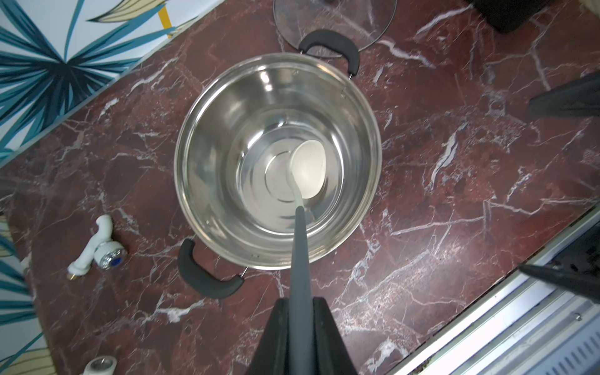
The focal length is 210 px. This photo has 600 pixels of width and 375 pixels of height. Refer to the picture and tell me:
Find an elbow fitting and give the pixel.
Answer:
[100, 366]

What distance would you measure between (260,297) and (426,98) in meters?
0.43

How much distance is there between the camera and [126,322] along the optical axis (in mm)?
361

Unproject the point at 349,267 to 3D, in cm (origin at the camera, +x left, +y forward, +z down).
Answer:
(-8.1, 34.0, 12.3)

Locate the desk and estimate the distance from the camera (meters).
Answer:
(454, 202), 0.340 meters

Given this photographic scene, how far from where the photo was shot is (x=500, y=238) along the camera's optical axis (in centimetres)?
32.5

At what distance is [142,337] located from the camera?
354 mm

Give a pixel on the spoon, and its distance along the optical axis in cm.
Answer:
[300,226], 14.6 cm

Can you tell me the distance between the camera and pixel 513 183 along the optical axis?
336 millimetres

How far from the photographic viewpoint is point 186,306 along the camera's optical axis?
0.35m

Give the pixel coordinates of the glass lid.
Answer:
(335, 25)

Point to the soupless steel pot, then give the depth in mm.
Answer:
(227, 97), 302 mm

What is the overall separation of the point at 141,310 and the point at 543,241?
65.6 centimetres

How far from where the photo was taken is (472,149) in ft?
1.15

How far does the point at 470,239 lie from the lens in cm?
32.9

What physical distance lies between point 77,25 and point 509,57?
77.7 centimetres

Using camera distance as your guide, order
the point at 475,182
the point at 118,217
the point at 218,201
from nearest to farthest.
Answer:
1. the point at 218,201
2. the point at 475,182
3. the point at 118,217

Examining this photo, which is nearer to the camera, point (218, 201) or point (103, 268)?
point (218, 201)

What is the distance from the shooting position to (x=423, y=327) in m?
0.32

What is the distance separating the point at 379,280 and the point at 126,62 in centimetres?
66.0

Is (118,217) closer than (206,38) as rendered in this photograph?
Yes

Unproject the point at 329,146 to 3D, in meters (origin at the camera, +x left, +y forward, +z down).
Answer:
(-0.053, 0.371, -0.067)
